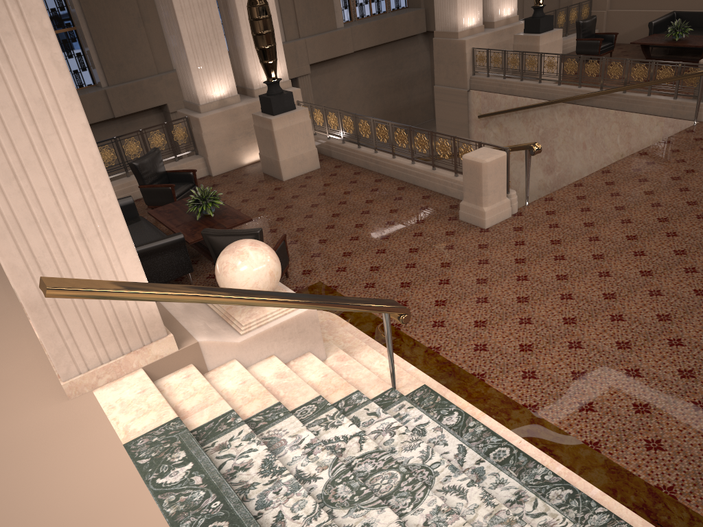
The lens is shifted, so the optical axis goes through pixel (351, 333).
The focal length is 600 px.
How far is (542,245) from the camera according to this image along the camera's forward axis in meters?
6.66

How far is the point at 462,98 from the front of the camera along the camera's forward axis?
12874mm

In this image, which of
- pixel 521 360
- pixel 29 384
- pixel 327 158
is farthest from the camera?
pixel 327 158

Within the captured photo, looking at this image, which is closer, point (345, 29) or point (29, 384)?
point (29, 384)

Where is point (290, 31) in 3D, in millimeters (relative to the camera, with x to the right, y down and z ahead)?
(-1735, -8601, 17275)

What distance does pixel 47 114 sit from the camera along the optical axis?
124 inches

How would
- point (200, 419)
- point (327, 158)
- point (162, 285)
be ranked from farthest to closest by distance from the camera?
point (327, 158) → point (200, 419) → point (162, 285)

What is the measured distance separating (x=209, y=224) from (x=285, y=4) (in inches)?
487

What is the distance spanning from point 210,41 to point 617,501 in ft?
29.8

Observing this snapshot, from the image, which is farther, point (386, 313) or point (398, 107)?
point (398, 107)

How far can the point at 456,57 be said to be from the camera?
496 inches

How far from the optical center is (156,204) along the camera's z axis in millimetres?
8875

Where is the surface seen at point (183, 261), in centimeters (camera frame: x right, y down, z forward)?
(-189, -81, 681)

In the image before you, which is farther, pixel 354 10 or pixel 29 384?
pixel 354 10

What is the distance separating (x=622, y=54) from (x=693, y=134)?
18.9 ft

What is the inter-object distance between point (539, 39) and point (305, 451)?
10.9 metres

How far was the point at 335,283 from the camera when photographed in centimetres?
658

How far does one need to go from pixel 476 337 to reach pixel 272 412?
2.29 m

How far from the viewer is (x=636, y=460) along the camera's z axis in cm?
402

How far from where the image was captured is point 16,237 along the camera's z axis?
3286mm

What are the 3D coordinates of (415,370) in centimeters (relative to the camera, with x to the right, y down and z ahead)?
(54, 32, 513)

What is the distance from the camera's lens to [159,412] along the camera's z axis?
3.58 metres

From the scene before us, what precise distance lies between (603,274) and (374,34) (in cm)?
1527
